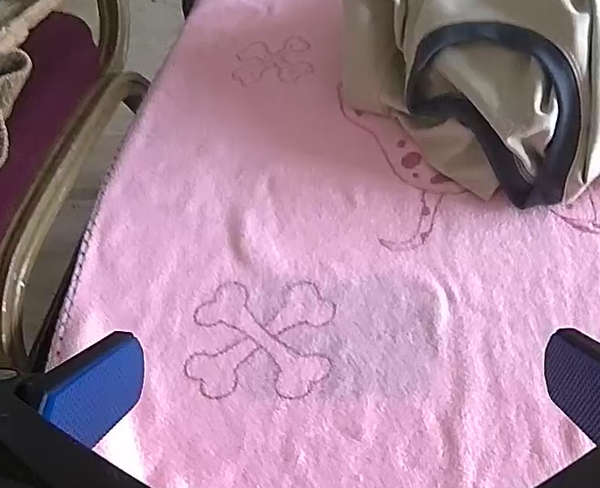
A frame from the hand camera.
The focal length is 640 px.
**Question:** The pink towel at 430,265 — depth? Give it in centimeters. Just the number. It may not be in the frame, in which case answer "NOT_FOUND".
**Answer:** 38.3

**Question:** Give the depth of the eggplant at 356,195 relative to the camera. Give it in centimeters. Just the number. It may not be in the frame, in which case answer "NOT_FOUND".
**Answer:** NOT_FOUND

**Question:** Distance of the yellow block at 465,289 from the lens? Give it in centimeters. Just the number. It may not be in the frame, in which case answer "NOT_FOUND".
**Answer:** NOT_FOUND

